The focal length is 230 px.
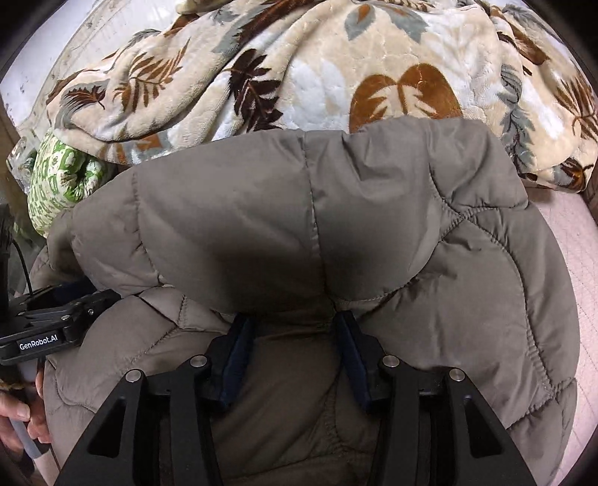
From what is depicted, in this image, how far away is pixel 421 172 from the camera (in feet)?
0.293

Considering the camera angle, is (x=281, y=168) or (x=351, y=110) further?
(x=351, y=110)

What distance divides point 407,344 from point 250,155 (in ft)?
0.365

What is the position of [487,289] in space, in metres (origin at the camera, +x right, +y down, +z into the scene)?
(0.092, 0.015, 0.080)

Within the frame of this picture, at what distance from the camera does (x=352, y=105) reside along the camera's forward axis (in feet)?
0.558

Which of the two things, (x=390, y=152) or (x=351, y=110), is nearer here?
(x=390, y=152)

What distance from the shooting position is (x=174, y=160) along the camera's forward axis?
97mm

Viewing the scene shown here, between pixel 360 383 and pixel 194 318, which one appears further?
pixel 194 318

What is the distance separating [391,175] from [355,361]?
0.254 feet

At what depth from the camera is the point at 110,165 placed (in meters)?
0.289

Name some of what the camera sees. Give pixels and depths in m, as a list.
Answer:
- cream blanket (299, 75): 0.166 m

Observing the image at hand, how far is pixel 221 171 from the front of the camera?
9.3 centimetres

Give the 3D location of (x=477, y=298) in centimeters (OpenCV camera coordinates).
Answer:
(8.5, 1.9, 8.1)

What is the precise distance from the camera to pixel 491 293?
0.258 feet

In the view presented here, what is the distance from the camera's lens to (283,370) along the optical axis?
97mm

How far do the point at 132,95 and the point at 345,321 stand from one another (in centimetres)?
34.5

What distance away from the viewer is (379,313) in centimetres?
10.8

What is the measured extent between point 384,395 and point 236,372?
5.5 cm
